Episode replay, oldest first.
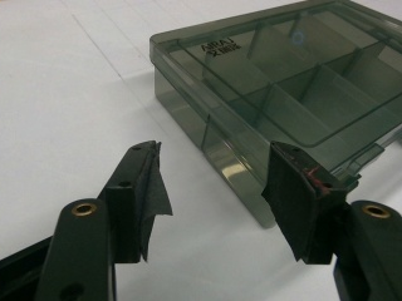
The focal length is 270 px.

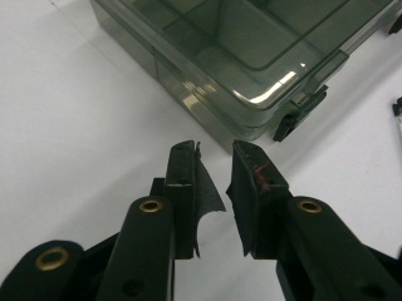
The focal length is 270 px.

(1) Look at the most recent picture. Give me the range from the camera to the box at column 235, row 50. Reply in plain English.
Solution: Looks like 108mm.
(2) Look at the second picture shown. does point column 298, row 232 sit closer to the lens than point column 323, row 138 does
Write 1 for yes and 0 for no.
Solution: 1
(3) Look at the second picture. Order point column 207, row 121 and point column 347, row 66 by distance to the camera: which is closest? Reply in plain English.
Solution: Point column 207, row 121 is nearer the lens.
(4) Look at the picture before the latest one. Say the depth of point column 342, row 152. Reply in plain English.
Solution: Close to 120mm.
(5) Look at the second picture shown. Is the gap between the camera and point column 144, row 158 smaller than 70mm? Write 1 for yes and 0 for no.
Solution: 0
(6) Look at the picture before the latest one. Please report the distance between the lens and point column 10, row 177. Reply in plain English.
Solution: Its depth is about 149mm.
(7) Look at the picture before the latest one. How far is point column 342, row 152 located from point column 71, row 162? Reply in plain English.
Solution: About 145mm apart.
